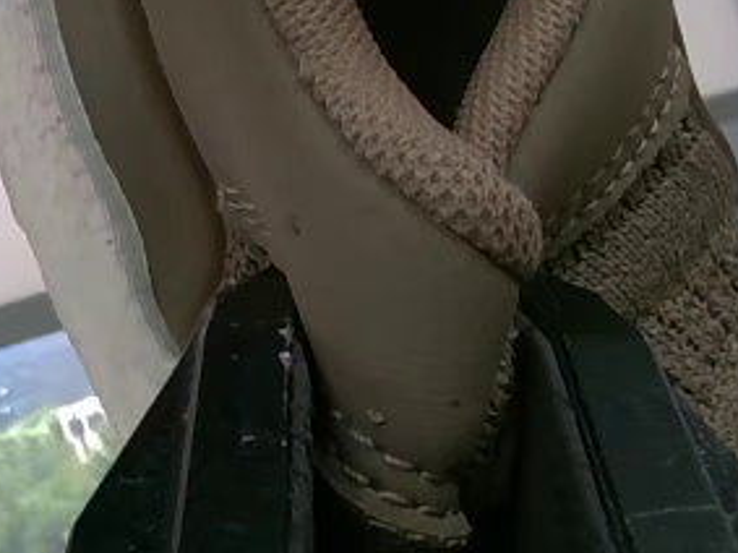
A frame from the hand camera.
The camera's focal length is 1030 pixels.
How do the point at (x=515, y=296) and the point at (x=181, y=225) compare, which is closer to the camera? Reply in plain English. Of the point at (x=515, y=296) and the point at (x=181, y=225), the shallower in depth is the point at (x=515, y=296).
